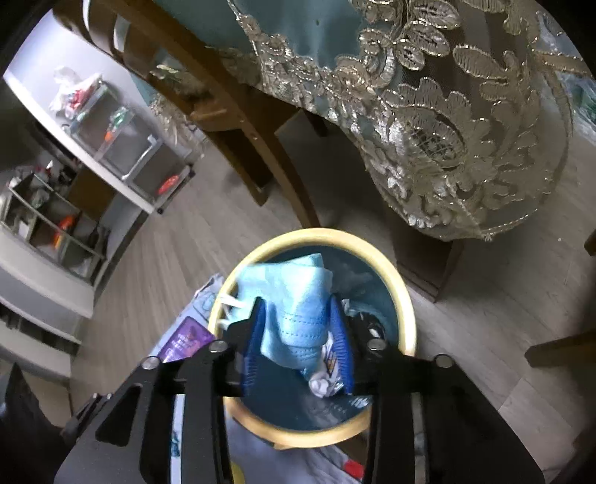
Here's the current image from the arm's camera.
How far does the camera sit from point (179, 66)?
Approx. 10.6in.
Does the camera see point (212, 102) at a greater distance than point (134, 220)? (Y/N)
N.
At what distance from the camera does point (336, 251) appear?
Approx. 11.0in.
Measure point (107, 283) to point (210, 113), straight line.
Approx. 67.0in.
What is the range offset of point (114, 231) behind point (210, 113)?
Approx. 54.9in.
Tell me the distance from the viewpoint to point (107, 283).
Approx. 51.2in.
